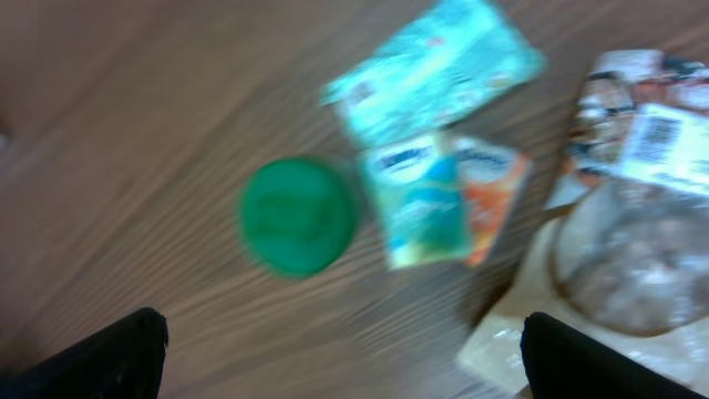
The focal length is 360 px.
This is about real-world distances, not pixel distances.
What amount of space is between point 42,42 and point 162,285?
0.248 meters

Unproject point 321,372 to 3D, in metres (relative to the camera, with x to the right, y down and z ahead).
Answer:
(-0.025, 0.148, 0.302)

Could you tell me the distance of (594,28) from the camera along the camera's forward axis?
21.8 cm

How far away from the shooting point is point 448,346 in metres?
0.271

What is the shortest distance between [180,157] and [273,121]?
0.093m

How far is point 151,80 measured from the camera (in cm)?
30.2

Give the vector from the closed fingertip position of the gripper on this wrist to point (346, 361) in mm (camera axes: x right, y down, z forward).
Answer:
(-4, 100, 200)

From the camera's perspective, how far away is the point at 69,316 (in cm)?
36.8

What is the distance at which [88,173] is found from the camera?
1.097ft

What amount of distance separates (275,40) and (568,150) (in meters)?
0.216

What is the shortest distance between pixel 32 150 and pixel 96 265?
129 millimetres

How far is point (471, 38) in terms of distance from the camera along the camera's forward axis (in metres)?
0.206

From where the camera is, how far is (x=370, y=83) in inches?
9.14

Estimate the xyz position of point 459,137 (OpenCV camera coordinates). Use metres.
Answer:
(0.068, -0.038, 0.226)

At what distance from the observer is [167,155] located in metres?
0.309

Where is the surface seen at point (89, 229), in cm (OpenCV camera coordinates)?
(-25.4, 3.1, 34.4)

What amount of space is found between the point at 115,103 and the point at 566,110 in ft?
1.175

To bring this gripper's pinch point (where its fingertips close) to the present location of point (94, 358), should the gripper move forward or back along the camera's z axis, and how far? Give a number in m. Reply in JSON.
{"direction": "back", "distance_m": 0.025}

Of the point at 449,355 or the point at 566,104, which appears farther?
the point at 449,355

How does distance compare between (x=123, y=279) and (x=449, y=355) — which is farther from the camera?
(x=123, y=279)

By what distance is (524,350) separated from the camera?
9.5cm

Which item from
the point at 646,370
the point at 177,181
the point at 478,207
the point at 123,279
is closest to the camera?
the point at 646,370

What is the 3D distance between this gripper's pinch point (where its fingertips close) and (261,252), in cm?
11.8

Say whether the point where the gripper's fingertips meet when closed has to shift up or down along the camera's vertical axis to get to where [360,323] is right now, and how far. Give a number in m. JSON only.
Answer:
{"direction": "down", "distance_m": 0.065}

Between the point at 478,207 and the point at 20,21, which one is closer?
the point at 478,207

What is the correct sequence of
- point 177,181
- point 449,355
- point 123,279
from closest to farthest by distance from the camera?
1. point 449,355
2. point 177,181
3. point 123,279

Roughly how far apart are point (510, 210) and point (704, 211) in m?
0.098
